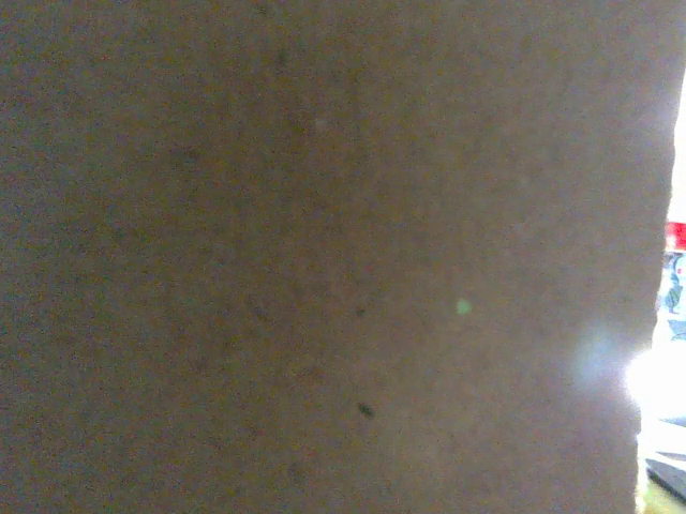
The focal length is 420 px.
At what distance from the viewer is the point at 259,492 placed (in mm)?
38

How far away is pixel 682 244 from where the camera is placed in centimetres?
36.7

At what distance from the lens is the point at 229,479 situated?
0.122 ft
